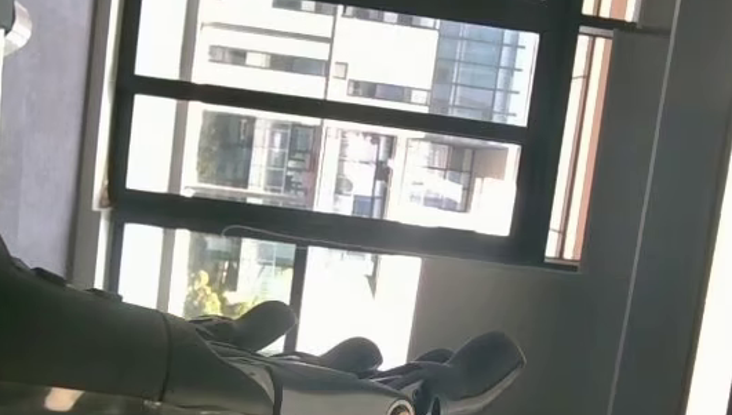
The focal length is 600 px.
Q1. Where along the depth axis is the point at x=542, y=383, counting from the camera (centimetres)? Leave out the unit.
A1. 232.6

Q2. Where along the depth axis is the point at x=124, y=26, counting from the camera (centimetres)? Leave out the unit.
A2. 240.5

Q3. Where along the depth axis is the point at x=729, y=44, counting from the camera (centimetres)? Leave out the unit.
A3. 213.9

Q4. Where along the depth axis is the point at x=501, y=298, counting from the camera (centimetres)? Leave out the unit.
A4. 236.4

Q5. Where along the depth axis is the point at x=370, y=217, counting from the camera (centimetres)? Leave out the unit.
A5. 242.4

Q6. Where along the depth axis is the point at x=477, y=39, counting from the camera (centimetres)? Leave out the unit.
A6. 237.5

